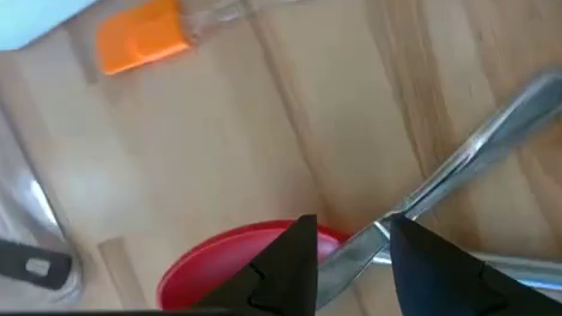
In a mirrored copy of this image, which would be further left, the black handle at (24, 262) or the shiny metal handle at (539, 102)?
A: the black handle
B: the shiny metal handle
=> B
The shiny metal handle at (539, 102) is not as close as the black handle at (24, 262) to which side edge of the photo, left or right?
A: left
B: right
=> A
